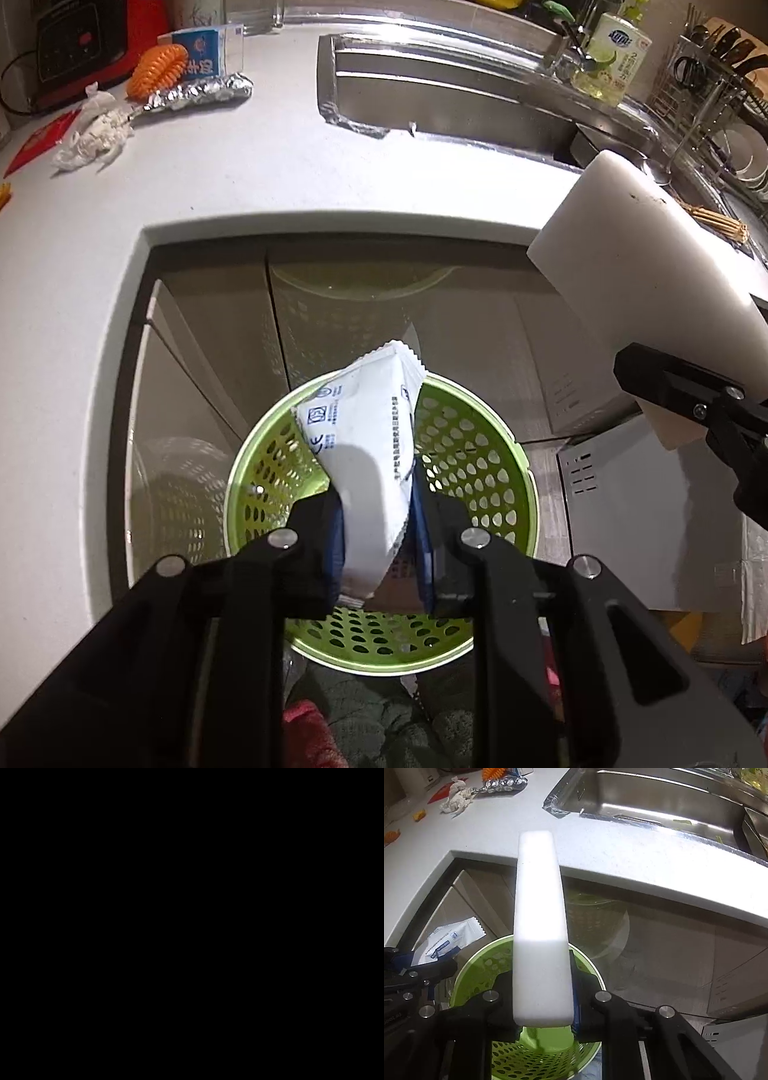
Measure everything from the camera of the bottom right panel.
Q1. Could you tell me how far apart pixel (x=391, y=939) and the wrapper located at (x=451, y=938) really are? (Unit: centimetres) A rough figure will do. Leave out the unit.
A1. 15

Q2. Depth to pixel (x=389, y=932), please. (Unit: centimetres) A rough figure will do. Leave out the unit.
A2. 20

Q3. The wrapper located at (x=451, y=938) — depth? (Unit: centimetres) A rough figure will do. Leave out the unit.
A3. 15

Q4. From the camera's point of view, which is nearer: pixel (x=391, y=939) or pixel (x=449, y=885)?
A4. pixel (x=391, y=939)

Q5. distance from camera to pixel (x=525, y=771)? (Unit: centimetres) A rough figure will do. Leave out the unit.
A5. 36

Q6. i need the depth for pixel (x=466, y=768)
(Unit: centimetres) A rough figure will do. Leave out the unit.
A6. 45

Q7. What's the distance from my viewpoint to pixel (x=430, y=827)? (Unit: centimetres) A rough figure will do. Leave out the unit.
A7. 31

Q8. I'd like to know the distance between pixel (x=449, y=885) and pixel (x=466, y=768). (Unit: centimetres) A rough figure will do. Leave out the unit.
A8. 46

